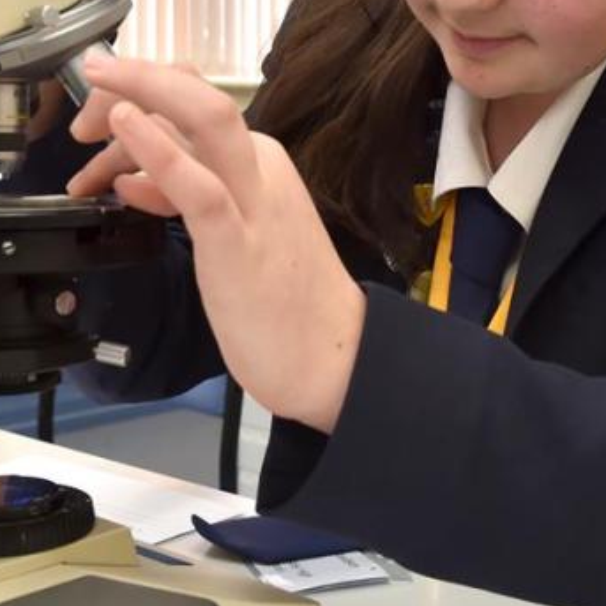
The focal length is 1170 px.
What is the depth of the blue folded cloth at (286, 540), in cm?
80.4
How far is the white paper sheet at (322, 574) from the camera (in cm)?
76.4
